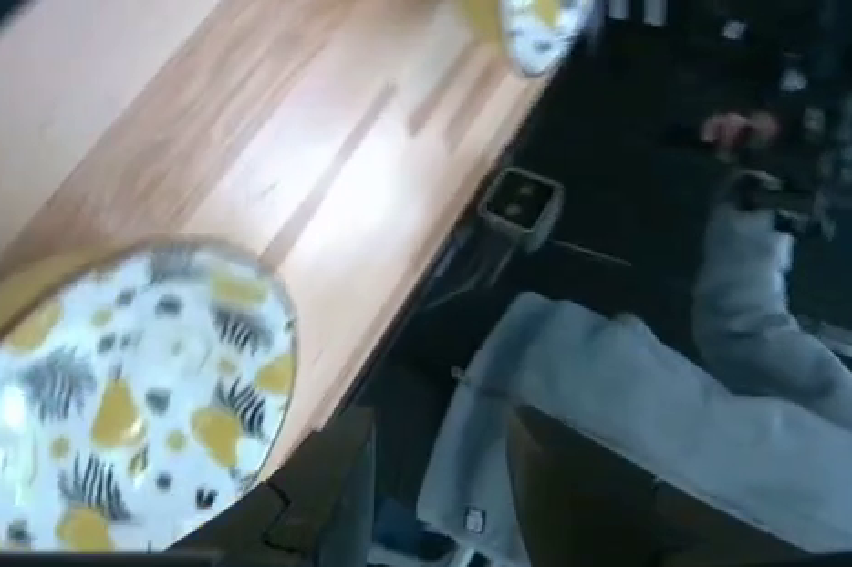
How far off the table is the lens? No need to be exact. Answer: around 17 centimetres
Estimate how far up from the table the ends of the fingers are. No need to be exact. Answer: around 14 centimetres
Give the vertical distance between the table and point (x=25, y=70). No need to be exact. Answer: around 0 centimetres
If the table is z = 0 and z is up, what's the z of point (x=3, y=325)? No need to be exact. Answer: around 3 centimetres
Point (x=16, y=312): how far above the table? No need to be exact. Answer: around 3 centimetres
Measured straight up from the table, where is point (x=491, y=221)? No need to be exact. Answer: around 2 centimetres
